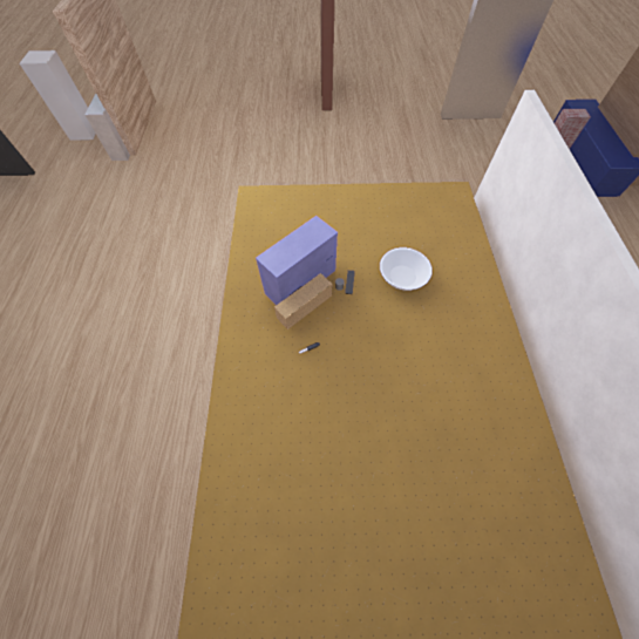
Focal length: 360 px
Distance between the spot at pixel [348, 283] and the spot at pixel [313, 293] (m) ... 0.111
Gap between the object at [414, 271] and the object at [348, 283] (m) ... 0.063
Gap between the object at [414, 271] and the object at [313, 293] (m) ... 0.119
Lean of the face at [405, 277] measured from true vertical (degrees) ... 90
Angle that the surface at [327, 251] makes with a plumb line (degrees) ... 0
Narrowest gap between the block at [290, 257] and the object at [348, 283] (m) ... 0.029
